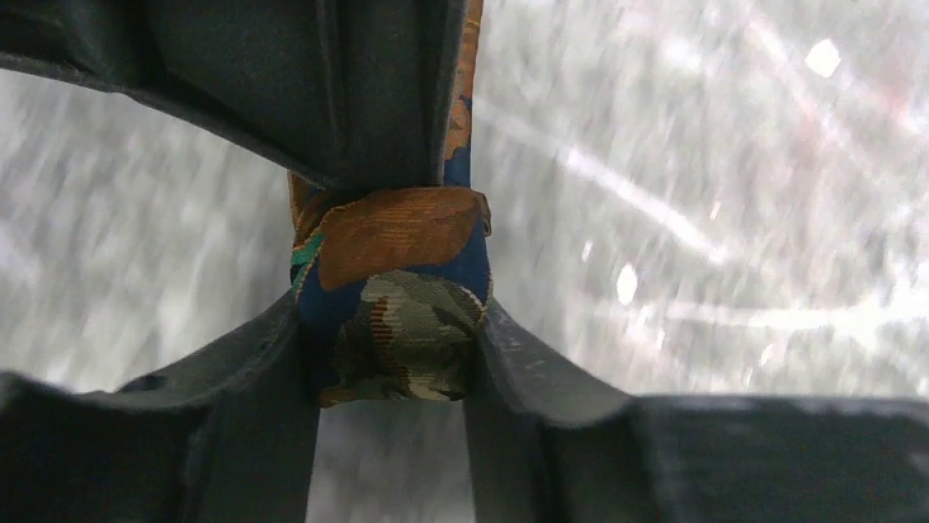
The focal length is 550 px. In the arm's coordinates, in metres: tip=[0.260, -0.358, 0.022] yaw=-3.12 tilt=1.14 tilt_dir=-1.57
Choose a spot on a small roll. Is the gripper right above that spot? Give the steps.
Small roll: at (399, 232)
Going straight down, the gripper lands at: (398, 287)
Gap right in the picture ≈ -0.001 m
Gap up in the picture ≈ 0.006 m
Picture right, in the arm's axes = (cos(yaw), sin(yaw)) = (cos(-3.12), sin(-3.12)) = (-1.000, -0.022)
Picture up, in the arm's axes = (-sin(yaw), cos(yaw)) = (0.022, -1.000)
Move = gap right * picture right + gap up * picture up = -0.001 * (-1.000, -0.022) + 0.006 * (0.022, -1.000) = (0.001, -0.006) m
Goal = tip + move = (0.260, -0.358) + (0.001, -0.006) = (0.261, -0.364) m
Length of the move = sqrt(0.001^2 + (-0.006)^2) = 0.006 m
Lined up (within 0.02 m)? 0.006 < 0.02, so yes
